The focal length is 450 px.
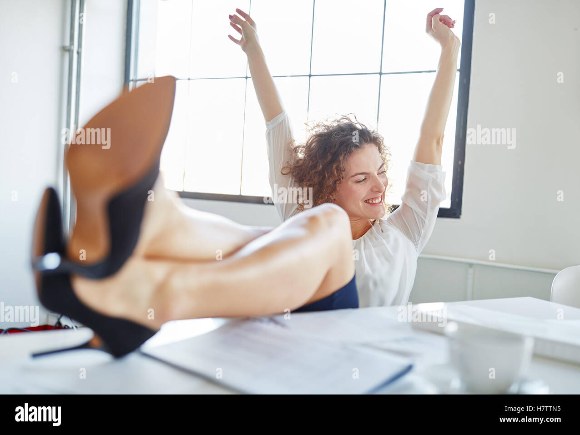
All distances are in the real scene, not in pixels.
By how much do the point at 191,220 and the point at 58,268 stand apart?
17 cm

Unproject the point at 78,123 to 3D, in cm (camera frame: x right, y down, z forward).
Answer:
(-139, -62, 296)

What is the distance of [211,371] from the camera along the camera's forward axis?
0.47m

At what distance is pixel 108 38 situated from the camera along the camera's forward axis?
310cm

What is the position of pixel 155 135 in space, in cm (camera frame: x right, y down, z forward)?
(-14, -8, 45)

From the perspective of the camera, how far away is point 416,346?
0.59 m

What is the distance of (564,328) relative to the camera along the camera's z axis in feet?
2.25

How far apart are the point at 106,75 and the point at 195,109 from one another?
2.25 ft

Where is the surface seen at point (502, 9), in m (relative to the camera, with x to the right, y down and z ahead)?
(0.96, -0.94, 2.03)

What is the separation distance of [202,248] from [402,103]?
204 cm

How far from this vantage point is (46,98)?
9.12 ft

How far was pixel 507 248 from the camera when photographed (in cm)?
202

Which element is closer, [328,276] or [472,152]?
[328,276]

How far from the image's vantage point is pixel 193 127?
10.1 ft

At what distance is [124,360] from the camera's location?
0.50m

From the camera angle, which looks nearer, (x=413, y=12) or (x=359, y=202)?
(x=359, y=202)

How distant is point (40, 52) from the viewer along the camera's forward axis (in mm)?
2702

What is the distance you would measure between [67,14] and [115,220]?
2990mm

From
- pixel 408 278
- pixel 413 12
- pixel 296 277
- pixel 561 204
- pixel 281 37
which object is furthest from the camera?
pixel 281 37

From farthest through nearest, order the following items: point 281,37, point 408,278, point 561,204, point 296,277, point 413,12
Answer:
point 281,37
point 413,12
point 561,204
point 408,278
point 296,277

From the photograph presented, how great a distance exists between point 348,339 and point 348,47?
2.23m

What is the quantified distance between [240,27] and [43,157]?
1908 millimetres

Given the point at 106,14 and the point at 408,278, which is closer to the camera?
the point at 408,278
